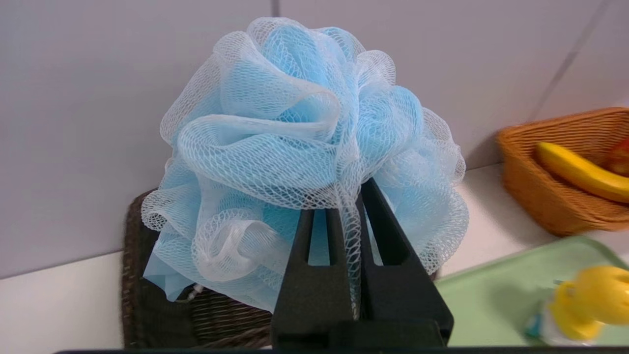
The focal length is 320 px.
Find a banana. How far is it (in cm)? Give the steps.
Location: (592, 178)
Opposite edges: (577, 186), (589, 161)
Span in pixels = √((589 − 577)² + (186 − 161)²) = 28 px
Actual span ≈ 4.2 cm
Distance = focal length × actual span / span in pixels = 320 × 4.2 / 28 = 48.0 cm
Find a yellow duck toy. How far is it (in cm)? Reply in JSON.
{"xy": [586, 305], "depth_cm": 30.4}
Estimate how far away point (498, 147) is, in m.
0.528
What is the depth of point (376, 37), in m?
0.317
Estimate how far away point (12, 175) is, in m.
0.301
